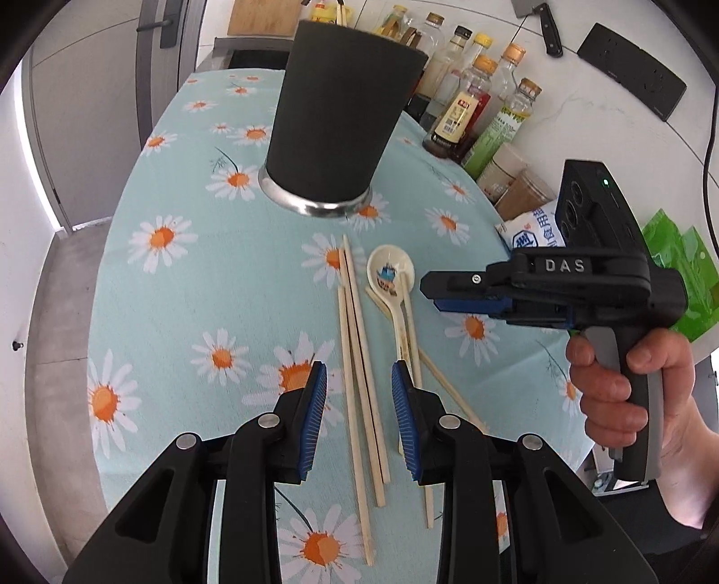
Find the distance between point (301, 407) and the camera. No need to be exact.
0.09m
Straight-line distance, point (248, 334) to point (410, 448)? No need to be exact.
0.13m
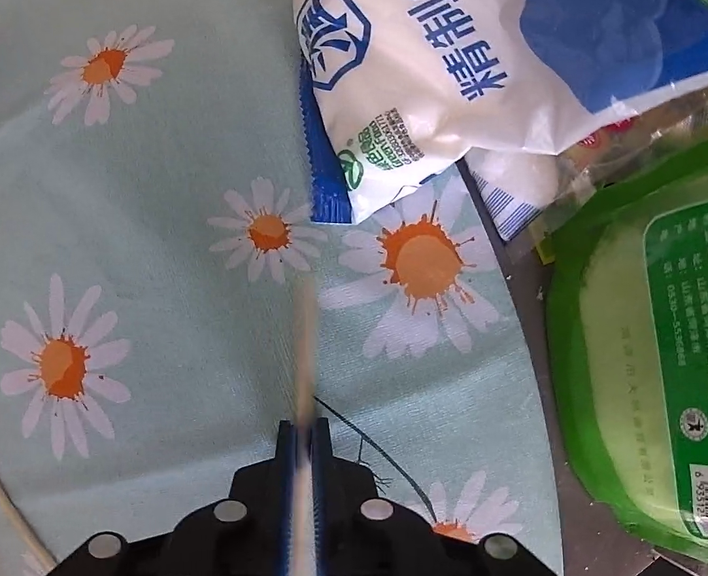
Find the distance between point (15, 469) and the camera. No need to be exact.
0.11m
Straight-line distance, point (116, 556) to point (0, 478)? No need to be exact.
0.12m
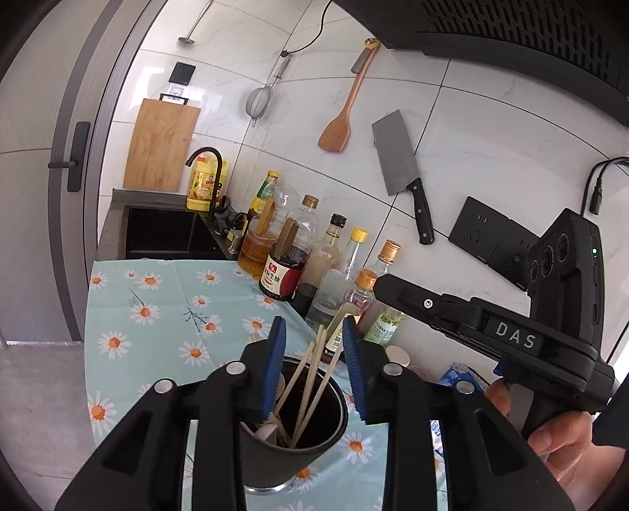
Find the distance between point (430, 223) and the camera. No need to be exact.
0.40m
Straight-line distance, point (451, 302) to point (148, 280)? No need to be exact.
0.56m
